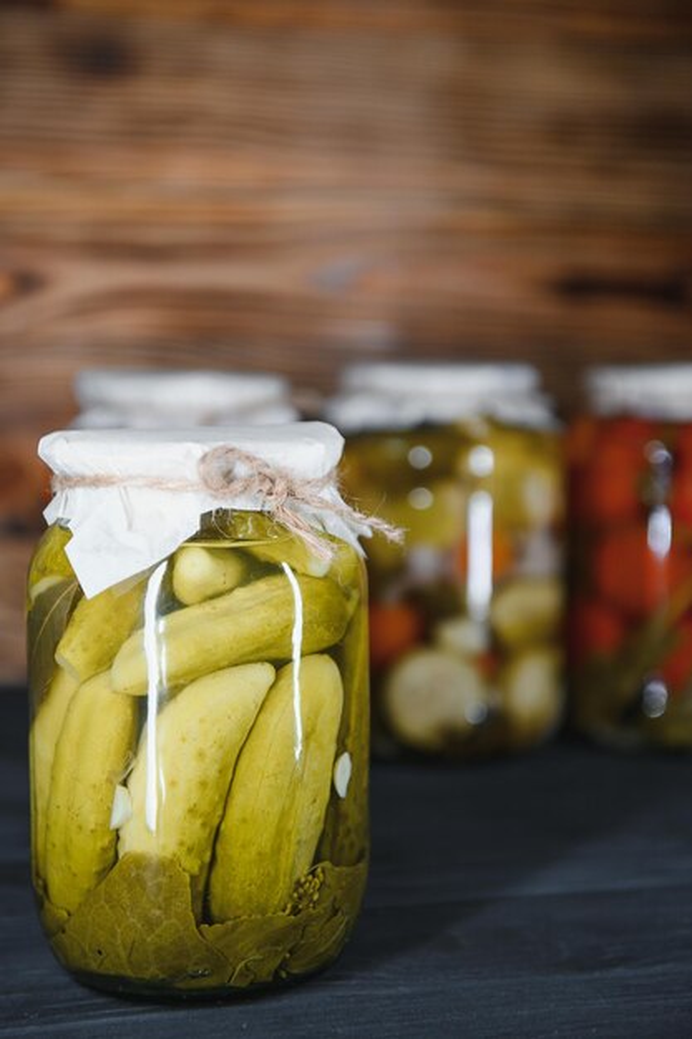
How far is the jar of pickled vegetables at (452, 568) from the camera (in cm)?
102.8
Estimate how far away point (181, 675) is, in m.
0.64
